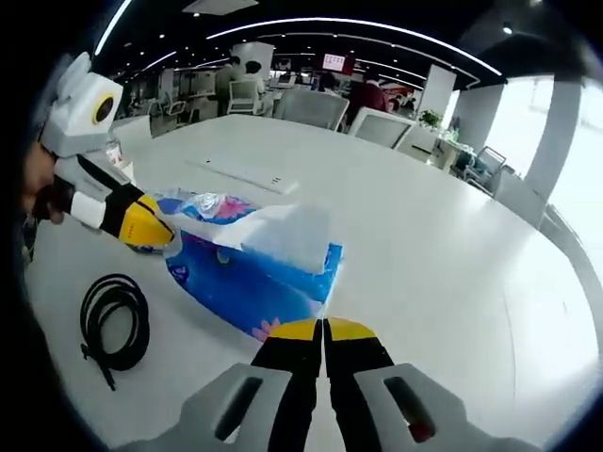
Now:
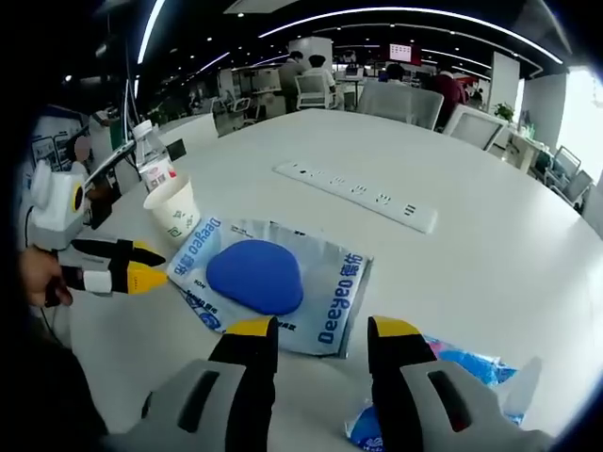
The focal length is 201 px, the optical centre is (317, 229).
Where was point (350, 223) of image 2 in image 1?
[231, 190]
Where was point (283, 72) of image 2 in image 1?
[219, 77]
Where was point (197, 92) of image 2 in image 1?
[138, 92]
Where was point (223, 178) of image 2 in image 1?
[153, 168]
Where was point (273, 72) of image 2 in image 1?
[212, 76]
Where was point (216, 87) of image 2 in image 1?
[156, 87]
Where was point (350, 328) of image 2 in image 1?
hidden
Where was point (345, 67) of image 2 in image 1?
[282, 74]
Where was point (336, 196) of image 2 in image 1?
[228, 176]
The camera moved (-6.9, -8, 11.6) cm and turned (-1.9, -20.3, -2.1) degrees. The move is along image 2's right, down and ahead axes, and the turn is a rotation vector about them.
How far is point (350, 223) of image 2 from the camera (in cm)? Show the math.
Match in image 1: (231, 190)
Lens distortion: too large to triangulate
Depth ≈ 25.8 cm
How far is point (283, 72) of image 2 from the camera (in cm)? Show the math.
Match in image 1: (219, 77)
Lens distortion: too large to triangulate
Depth ≈ 229.5 cm
